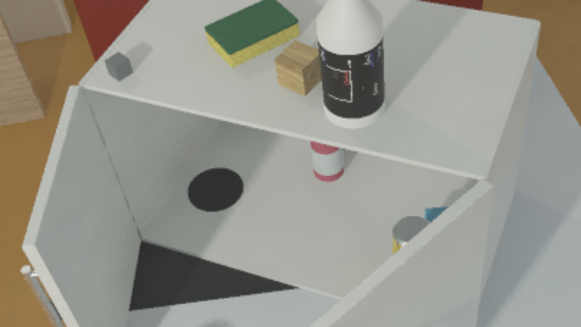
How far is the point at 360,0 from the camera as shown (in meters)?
0.807

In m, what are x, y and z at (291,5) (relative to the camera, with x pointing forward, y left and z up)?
(1.073, -0.001, 0.209)

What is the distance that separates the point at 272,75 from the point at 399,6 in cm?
20.1

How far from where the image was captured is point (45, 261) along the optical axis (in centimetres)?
85.8

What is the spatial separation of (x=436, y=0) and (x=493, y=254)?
0.711m

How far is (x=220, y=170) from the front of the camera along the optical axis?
1.303 m

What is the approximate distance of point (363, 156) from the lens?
51.09 inches

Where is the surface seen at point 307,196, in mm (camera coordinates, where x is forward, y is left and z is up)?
(1251, -26, -51)

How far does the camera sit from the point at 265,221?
1.226 m

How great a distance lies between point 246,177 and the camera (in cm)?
129.1

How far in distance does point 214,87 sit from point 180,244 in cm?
32.7

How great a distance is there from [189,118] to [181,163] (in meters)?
0.072

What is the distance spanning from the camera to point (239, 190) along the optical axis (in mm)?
1269

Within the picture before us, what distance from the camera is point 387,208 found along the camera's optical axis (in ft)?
4.000

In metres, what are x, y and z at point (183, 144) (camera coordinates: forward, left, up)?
(1.282, 0.169, 0.030)

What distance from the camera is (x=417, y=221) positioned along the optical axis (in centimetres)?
102.6
